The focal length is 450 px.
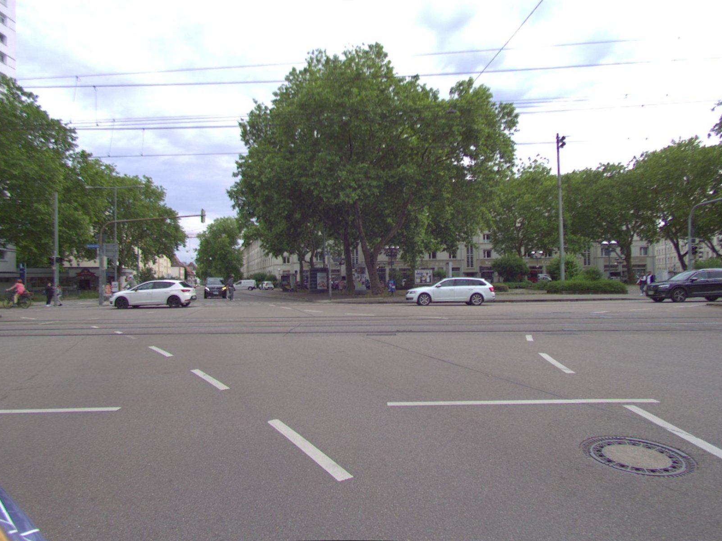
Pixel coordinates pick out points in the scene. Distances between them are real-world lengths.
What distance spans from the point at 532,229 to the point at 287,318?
6103cm

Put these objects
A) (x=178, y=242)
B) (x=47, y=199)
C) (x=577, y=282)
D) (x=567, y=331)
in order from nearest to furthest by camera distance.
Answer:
(x=567, y=331), (x=577, y=282), (x=47, y=199), (x=178, y=242)

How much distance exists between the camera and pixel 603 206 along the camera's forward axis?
59558mm

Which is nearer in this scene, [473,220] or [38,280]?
[473,220]

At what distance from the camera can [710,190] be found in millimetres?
62868

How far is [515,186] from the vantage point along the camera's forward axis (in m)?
65.8

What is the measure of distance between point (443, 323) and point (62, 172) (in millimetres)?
45263

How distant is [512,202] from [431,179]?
34.2m

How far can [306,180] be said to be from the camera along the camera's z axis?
99.4 ft

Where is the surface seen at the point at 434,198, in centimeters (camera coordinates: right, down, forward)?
(590, -569, 3648)

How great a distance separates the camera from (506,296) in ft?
76.2

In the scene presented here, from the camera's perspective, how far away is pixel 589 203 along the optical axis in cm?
6015

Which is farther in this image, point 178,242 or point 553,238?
point 178,242

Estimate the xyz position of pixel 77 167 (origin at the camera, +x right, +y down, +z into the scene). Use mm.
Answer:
(-28965, -10225, 45329)

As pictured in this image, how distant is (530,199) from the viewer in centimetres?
5664

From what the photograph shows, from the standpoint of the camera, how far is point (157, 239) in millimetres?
69783

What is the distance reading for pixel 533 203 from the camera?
58.5 meters

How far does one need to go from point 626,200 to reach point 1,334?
215ft

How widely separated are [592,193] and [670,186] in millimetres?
8749

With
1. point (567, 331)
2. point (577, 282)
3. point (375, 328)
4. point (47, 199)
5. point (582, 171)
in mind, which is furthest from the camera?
point (582, 171)

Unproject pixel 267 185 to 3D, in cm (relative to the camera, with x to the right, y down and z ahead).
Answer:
(-622, -555, 2991)

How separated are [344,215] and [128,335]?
113 feet

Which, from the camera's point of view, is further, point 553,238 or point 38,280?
point 38,280
